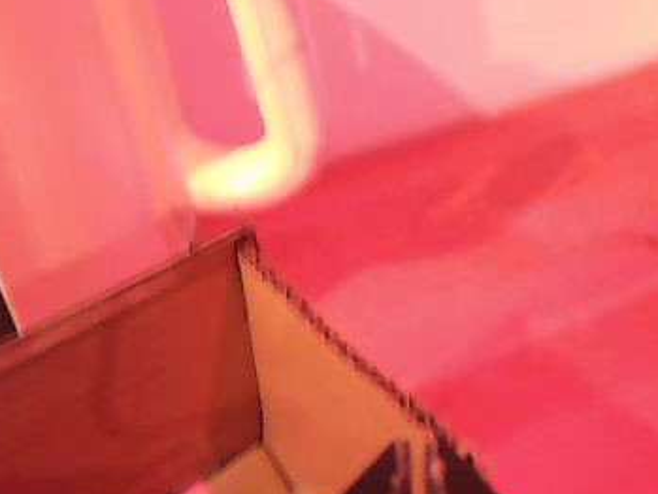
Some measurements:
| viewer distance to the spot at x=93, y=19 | 32.1 cm. |
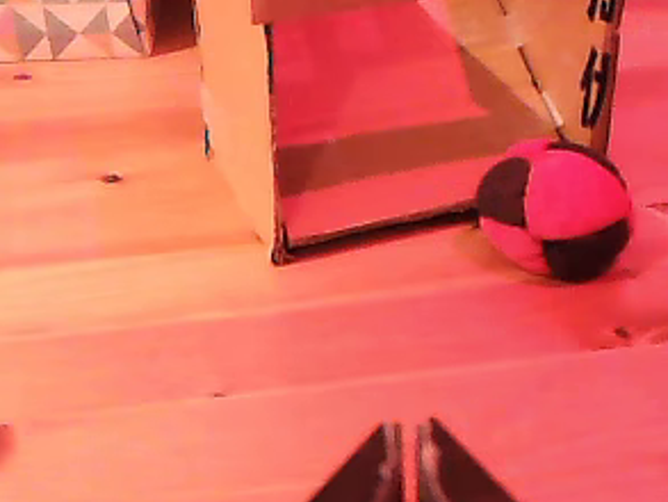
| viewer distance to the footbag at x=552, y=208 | 38.0 cm. |
